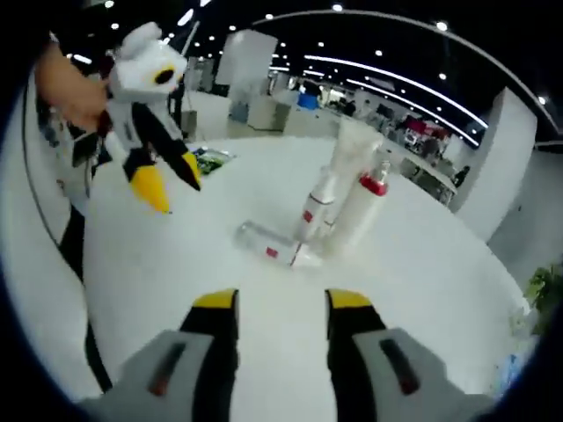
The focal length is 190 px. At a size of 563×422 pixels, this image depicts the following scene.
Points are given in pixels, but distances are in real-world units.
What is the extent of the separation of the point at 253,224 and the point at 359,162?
0.17 m

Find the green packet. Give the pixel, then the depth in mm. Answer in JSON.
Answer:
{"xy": [207, 158], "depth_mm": 437}

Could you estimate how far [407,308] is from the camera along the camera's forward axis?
8.06 inches

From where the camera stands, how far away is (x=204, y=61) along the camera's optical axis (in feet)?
11.63

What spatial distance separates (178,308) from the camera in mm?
153

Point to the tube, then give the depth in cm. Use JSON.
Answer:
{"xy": [345, 158], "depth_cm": 22.7}

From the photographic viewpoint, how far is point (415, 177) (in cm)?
254.4

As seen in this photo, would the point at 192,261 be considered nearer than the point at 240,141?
Yes

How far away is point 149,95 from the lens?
0.403 ft

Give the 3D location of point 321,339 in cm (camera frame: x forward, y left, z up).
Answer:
(16.1, -4.3, -14.3)

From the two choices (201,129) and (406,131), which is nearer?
(201,129)

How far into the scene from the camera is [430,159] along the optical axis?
2300mm

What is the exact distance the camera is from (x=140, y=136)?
129mm

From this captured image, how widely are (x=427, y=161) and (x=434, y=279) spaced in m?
3.18

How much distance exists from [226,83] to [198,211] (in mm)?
4708

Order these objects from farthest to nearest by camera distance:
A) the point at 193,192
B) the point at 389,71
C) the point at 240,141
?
the point at 389,71 → the point at 240,141 → the point at 193,192

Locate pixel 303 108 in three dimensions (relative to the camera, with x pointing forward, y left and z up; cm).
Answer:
(262.8, -32.7, 160.6)

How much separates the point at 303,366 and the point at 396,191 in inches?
25.77

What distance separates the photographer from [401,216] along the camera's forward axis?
0.44 metres
